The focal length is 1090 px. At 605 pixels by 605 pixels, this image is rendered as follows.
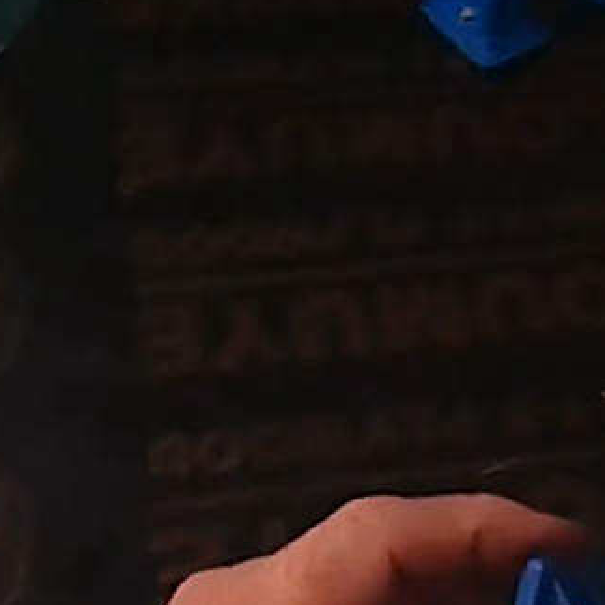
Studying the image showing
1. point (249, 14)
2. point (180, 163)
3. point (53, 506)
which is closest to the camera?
point (53, 506)

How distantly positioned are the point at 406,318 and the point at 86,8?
7.57 inches

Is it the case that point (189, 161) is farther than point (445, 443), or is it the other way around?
point (189, 161)

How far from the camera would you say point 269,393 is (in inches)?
14.53

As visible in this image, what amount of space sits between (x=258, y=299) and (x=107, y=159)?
3.28 inches

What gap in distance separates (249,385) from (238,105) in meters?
0.125

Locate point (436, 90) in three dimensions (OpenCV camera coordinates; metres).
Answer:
(0.054, -0.085, 0.446)

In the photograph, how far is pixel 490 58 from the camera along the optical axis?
0.452 m

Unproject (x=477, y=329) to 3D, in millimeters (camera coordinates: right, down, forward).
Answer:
(62, 10, 386)

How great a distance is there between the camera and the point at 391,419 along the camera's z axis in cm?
36.0

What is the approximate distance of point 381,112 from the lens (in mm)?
439

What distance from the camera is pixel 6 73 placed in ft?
1.420

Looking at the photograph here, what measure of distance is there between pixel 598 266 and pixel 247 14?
0.182 m

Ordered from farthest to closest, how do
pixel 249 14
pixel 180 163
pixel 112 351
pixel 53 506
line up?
pixel 249 14 → pixel 180 163 → pixel 112 351 → pixel 53 506

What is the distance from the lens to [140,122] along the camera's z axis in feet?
1.401

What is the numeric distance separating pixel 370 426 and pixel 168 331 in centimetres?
7.9

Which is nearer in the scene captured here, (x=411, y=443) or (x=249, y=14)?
(x=411, y=443)

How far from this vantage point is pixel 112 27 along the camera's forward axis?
1.485ft

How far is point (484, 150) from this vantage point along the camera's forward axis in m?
0.427

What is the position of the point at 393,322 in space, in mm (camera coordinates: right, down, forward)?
(32, 7, 387)

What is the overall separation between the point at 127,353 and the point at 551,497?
151mm

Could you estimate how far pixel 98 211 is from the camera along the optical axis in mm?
403

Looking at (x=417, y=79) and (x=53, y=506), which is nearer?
(x=53, y=506)
